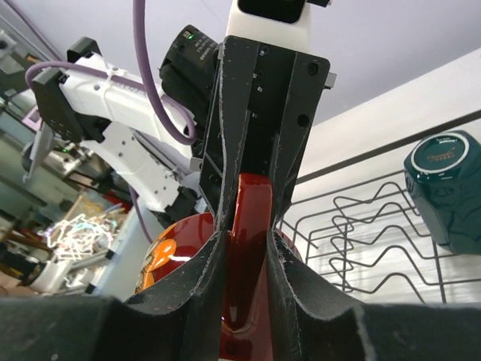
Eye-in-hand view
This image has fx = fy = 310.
1. To push the teal mug off the farther of the photo's left and right edges, which side of it do I poke, left or right?
Right.
2. If the next step is grabbing the teal mug, which way, left or right in the camera image, should the gripper head?
Right.
